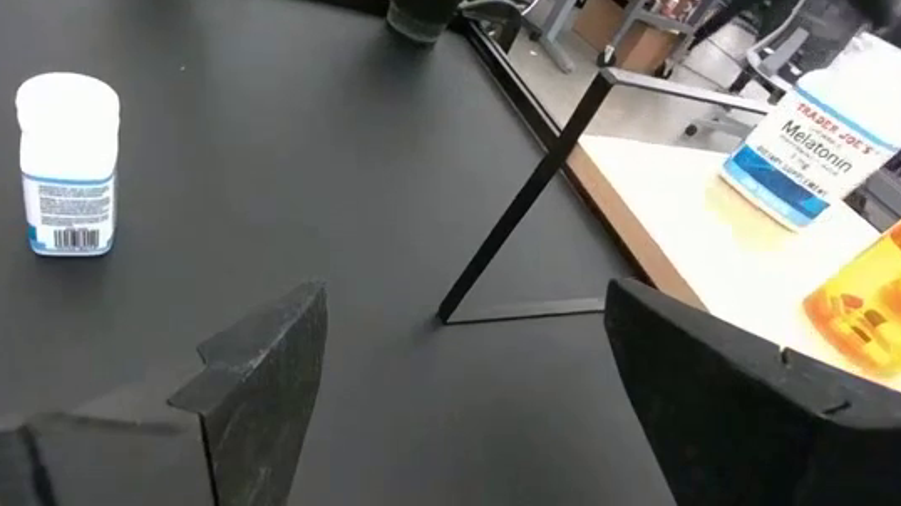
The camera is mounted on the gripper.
Checking the orange bottle at (876,307) against the white bottle at (66,103), the farther from the camera turns out to be the white bottle.
The distance separating the white bottle at (66,103) and the orange bottle at (876,307) is roughly 33.5 centimeters.
In the real world, the longest dimension of the white bottle at (66,103) is about 9.1 centimeters.
